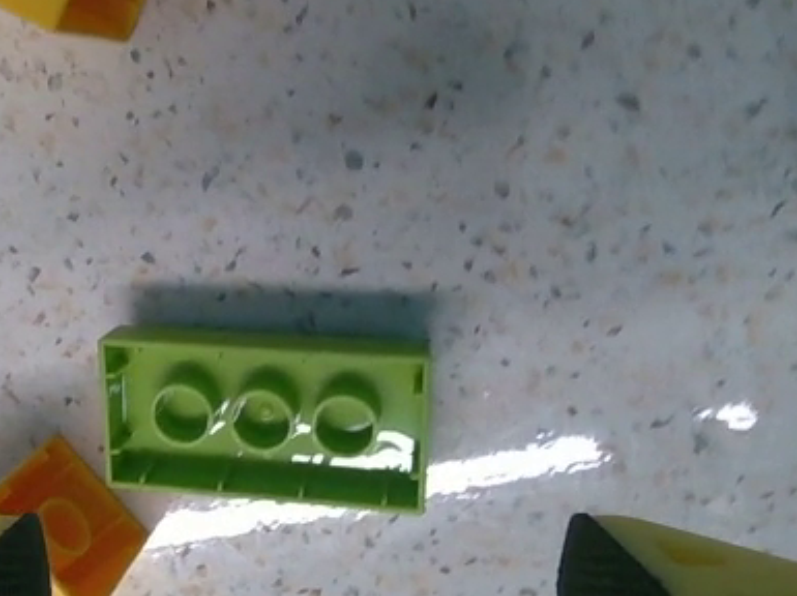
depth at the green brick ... 159 millimeters.
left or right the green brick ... Left.
